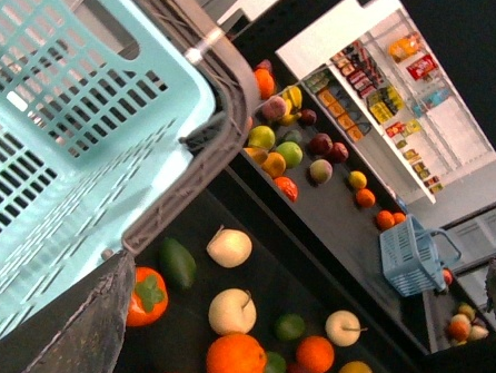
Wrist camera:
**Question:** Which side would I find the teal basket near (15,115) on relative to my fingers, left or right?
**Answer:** The teal basket near (15,115)? left.

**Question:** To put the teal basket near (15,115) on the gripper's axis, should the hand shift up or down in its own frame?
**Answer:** It's down.

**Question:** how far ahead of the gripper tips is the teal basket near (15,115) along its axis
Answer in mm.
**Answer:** The teal basket near (15,115): 341 mm.

